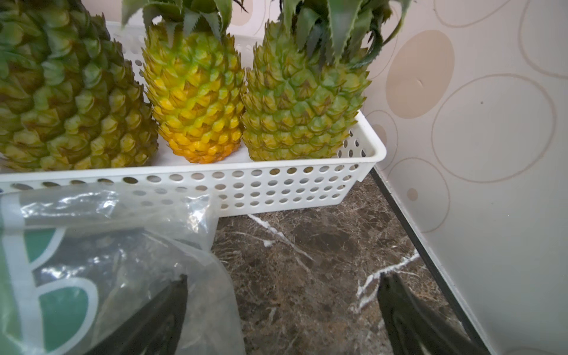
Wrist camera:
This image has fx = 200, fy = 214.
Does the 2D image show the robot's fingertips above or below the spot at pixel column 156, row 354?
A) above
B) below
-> A
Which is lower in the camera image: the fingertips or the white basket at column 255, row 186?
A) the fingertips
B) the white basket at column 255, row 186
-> A
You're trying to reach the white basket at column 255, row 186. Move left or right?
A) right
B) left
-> B
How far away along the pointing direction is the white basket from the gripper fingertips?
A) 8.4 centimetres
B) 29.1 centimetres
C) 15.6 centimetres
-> A
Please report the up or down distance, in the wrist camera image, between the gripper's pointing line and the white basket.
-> 0.6 centimetres up.
